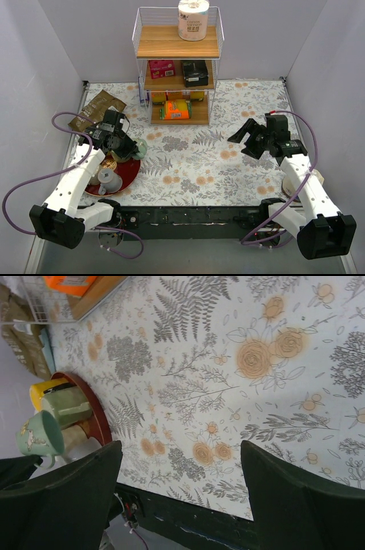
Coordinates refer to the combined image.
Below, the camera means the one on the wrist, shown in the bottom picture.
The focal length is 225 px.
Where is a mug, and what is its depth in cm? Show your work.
Pixel: (39, 437)
Edges: (24, 423), (61, 455)
Size in the image = sqrt((61 - 24)**2 + (455 - 423)**2) = 49 px
Actual size ~ 8.6 cm
Depth = focal length * actual size / size in the image = 225 * 8.6 / 49 = 39.5 cm
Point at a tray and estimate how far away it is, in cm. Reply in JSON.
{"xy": [102, 421], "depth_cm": 52.7}
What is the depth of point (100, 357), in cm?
46.8
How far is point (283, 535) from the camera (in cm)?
8.4
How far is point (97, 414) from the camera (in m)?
0.522
